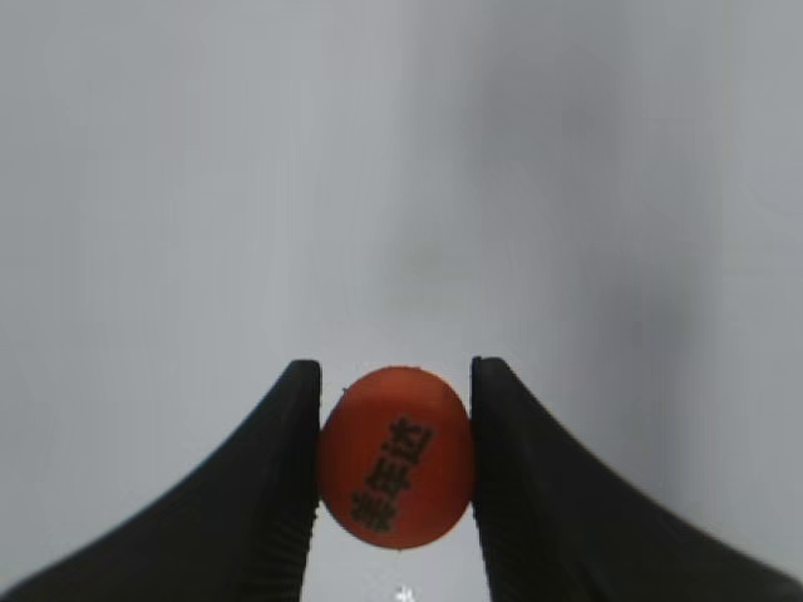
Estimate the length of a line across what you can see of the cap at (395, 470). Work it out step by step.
Actual size ≈ 3.2 cm
Edge pixels: (395, 366), (395, 549)
Apparent size = 549 - 366 = 183 px
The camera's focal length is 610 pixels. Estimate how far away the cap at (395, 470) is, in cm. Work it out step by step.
Distance from the camera = focal length * actual size / apparent size = 610 * 3.2 / 183 = 10.7 cm
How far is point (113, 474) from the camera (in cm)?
25.0
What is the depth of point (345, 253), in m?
0.241
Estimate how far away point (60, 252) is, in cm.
25.3
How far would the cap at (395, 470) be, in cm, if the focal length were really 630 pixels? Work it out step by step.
Distance from the camera = focal length * actual size / apparent size = 630 * 3.2 / 183 = 11.0 cm
